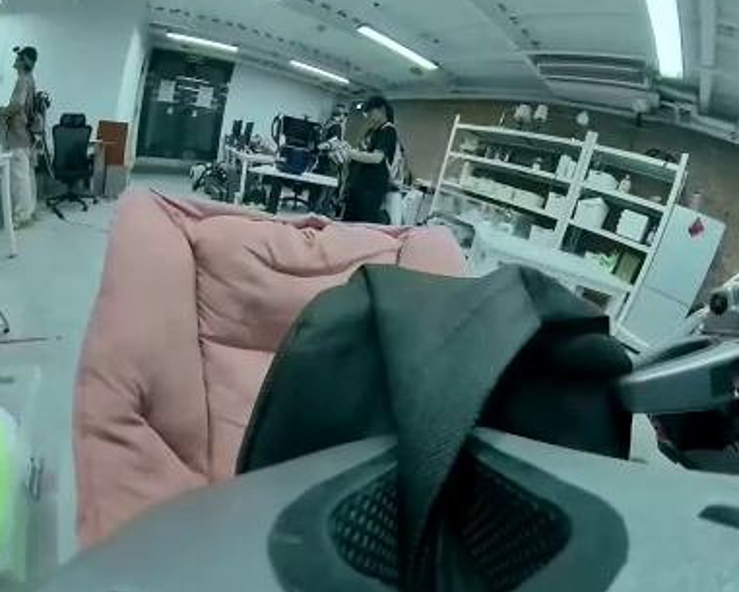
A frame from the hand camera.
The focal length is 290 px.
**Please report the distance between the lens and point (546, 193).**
Point (546, 193) sits about 9.8 feet away.

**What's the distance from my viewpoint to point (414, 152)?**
Around 15.4 feet.

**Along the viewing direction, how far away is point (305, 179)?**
It's 8.0 feet away.

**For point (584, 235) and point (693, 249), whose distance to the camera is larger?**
Point (584, 235) lies farther out.

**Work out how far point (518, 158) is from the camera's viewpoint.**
The camera is 10.5 feet from point (518, 158).

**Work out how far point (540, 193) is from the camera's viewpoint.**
Maybe 10.0 feet.

